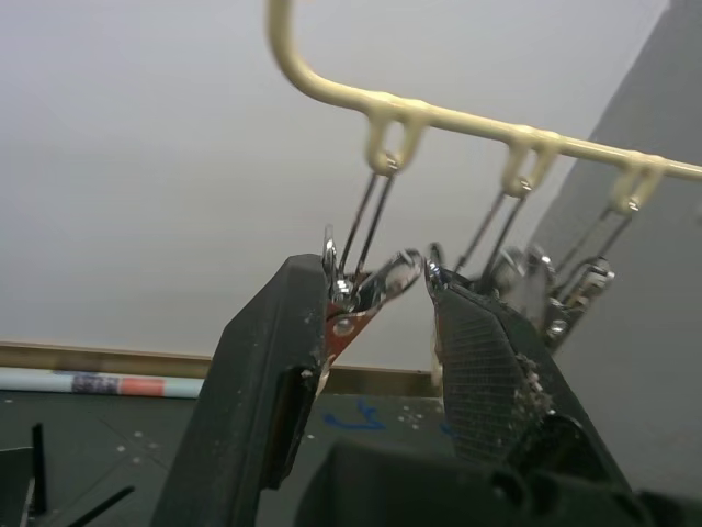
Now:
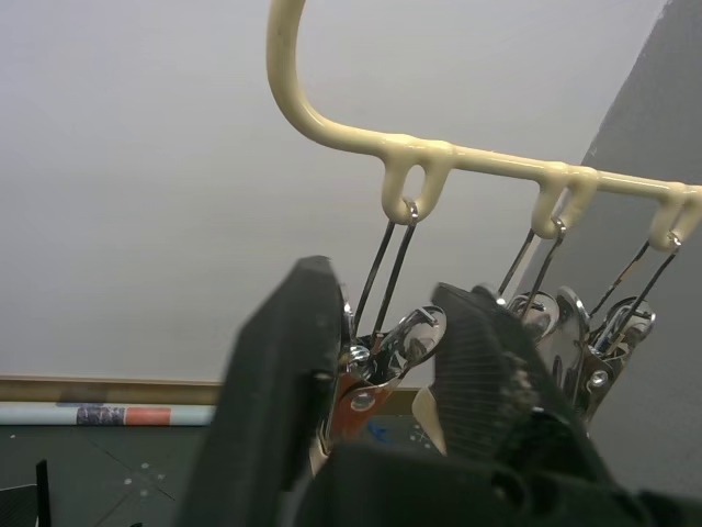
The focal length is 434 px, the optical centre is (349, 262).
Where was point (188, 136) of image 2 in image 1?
[186, 110]
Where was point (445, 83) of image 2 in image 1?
[445, 66]
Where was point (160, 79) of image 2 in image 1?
[159, 51]
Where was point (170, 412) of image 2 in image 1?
[164, 384]
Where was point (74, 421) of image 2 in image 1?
[69, 388]
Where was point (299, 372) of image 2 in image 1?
on the gripper
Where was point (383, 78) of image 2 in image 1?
[383, 58]
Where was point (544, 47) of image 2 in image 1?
[545, 33]
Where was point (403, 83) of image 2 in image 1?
[402, 64]
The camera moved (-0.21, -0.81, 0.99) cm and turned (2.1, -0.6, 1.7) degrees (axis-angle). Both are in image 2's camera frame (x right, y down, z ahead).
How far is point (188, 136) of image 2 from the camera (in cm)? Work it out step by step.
Match in image 1: (186, 110)
Lens distortion: small
With the camera's turn undone = (186, 110) rotated by (-2.1, 0.6, -1.7) degrees = (189, 133)
Shift in y = 133 − 136 = -3 px, too small to triangulate
Depth ≈ 60.1 cm
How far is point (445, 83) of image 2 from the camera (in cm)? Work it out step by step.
Match in image 1: (445, 66)
Lens distortion: small
With the camera's turn undone = (445, 66) rotated by (-2.1, 0.6, -1.7) degrees = (443, 82)
Shift in x = 443 − 445 = -2 px, too small to triangulate
Depth ≈ 65.6 cm
